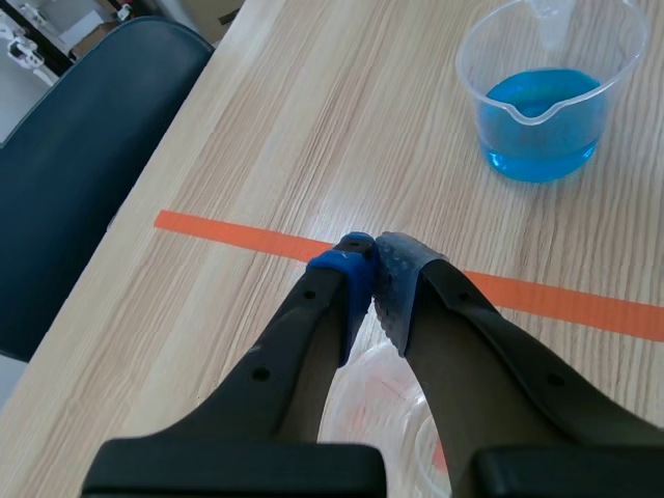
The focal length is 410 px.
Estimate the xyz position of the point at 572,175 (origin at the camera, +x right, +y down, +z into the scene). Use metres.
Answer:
(0.160, -0.055, 0.274)

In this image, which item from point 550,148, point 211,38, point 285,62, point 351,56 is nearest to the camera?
point 550,148

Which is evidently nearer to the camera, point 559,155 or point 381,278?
point 381,278

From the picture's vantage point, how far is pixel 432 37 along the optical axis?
15.08 inches

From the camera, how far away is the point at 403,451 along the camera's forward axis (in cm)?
23.7

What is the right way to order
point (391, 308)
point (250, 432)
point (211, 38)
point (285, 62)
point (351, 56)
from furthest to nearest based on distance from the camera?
point (211, 38) → point (285, 62) → point (351, 56) → point (391, 308) → point (250, 432)

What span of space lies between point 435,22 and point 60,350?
0.476 metres

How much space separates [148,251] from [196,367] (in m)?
0.141

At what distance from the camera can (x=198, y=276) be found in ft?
1.176

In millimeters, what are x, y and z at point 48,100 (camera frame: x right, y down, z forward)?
(-322, -175, 452)

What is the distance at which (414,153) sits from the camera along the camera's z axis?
1.086 ft

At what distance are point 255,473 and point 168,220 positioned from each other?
398 mm

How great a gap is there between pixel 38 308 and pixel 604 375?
1.728ft

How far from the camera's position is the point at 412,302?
0.344 feet

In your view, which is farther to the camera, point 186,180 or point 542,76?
point 186,180

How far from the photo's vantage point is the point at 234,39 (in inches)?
20.10

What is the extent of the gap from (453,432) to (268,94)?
1.367ft

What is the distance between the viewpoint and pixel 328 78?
0.411 metres

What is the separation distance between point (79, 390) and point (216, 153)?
0.839 feet

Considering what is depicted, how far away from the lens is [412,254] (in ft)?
0.362

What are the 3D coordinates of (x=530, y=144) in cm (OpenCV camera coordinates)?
(11.3, -6.5, 23.4)

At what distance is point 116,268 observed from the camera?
0.403 m
